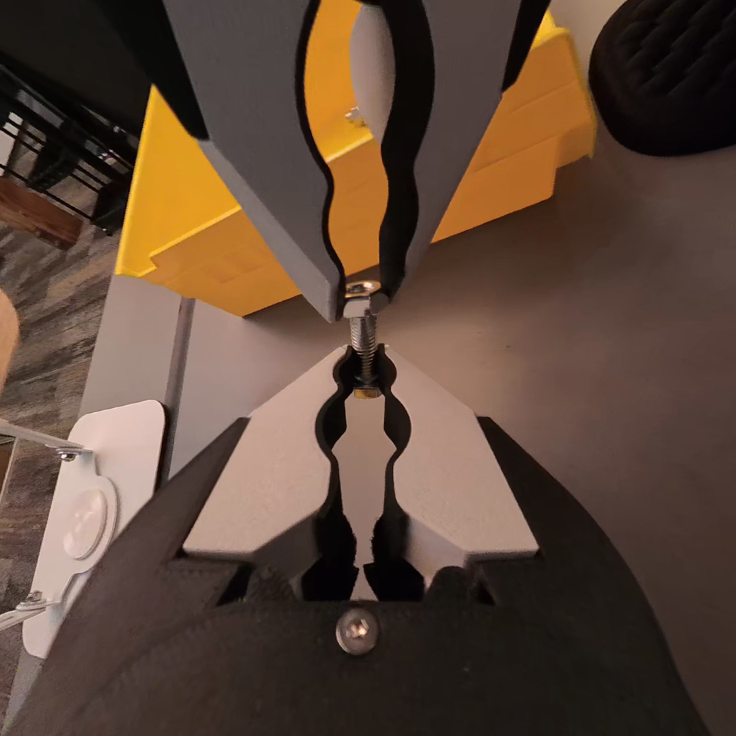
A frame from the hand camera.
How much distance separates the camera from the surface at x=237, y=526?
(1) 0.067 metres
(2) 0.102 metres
1
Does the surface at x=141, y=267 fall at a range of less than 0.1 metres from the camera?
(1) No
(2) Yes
1
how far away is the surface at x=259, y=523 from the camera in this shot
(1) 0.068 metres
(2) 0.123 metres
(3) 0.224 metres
1
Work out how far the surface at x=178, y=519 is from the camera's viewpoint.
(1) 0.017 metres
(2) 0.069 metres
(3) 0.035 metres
2
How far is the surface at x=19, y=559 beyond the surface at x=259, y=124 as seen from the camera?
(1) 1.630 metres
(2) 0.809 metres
1
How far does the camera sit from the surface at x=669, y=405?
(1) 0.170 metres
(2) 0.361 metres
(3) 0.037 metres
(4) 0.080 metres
1
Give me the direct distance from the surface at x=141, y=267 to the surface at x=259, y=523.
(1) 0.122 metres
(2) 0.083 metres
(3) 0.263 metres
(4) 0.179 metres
3
